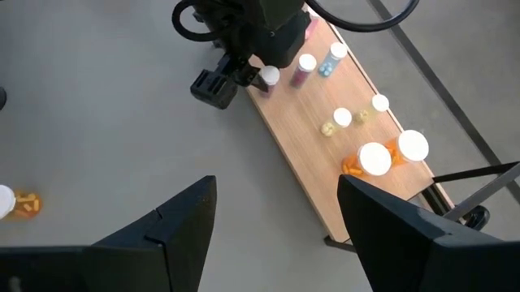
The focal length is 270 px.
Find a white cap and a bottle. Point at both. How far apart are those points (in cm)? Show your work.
White cap: pixel (412, 143), depth ≈ 36.4 cm
Bottle: pixel (369, 162), depth ≈ 34.8 cm
Gap across the image ≈ 7.2 cm
Depth gap = 36.4 − 34.8 = 1.6 cm
Straight-line distance = √(gap across the image² + depth gap²) = √(7.2² + 1.6²) = 7.4 cm
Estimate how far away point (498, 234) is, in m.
1.319
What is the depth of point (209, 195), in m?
0.092
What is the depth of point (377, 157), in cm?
35.1
